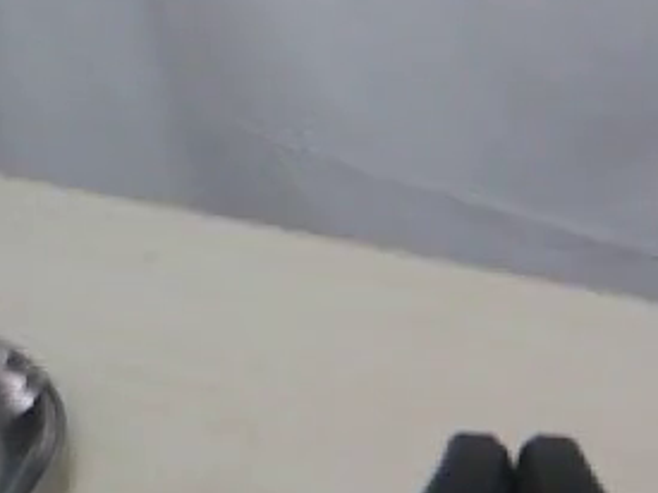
what depth is the point at column 61, row 53 at
Measure in centimeters. 118.1
how about the point at column 525, row 317, is it farther than 80 cm from the camera No.
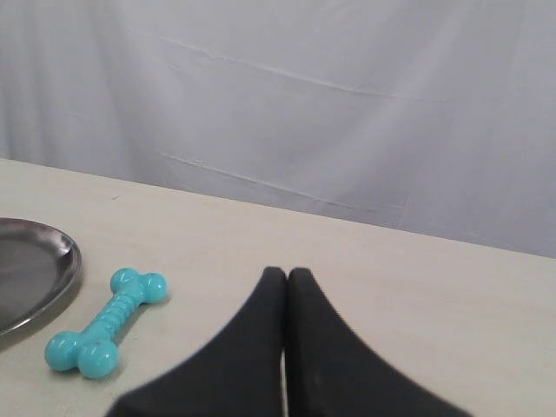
what depth is the point at column 151, row 236 at
Measure in centimeters. 59.0
how about the point at column 476, row 367, is it farther than 20 cm from the camera Yes.
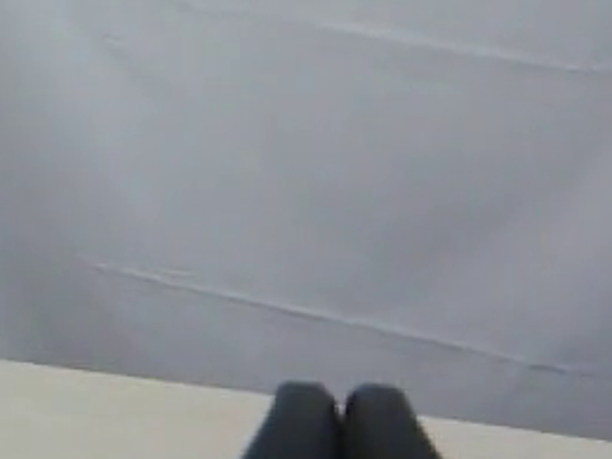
what depth is the point at column 116, row 182 at
Measure in centimeters. 112.4
how about the point at column 217, row 248, is it farther than 200 cm from the camera No.
